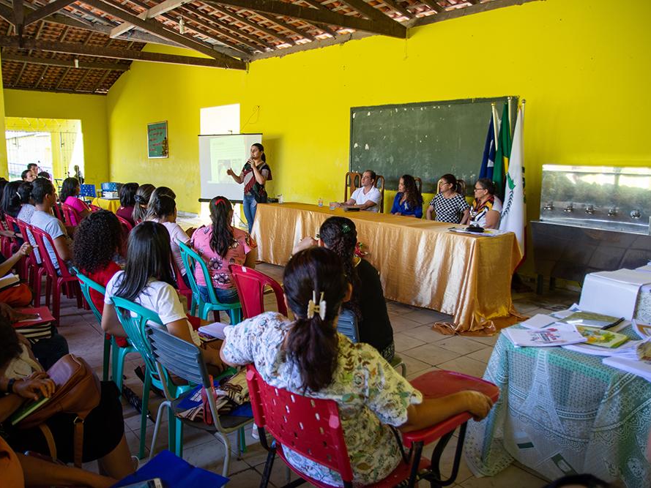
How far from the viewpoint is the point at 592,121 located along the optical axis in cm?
492

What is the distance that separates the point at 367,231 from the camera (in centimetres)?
474

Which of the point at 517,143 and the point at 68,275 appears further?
the point at 517,143

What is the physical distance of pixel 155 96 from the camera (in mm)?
11509

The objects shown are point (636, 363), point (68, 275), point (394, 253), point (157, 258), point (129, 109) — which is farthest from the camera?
point (129, 109)

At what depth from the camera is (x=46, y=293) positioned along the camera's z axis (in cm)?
409

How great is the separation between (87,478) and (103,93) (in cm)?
1392

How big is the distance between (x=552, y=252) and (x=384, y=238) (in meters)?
1.57

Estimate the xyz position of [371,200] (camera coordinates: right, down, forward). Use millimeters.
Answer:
(526, -502, 6044)

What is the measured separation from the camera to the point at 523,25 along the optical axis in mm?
5295

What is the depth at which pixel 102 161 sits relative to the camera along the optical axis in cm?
1377

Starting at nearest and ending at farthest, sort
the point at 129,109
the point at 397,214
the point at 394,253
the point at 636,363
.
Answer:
1. the point at 636,363
2. the point at 394,253
3. the point at 397,214
4. the point at 129,109

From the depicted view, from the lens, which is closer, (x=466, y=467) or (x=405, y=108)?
(x=466, y=467)

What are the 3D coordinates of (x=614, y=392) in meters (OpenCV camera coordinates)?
(0.94, 0.48, 1.73)

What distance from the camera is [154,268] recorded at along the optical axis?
207cm

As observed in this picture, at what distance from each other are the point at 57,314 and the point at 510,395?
3.18m

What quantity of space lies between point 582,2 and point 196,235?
13.6ft

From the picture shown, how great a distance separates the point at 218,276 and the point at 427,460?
6.14 feet

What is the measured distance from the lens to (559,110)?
16.8ft

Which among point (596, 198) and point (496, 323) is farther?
point (596, 198)

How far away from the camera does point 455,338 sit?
375 centimetres

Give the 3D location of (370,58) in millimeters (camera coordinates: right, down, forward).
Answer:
(583, -2423, 6916)

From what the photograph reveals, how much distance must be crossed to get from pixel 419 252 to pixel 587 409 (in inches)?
99.4
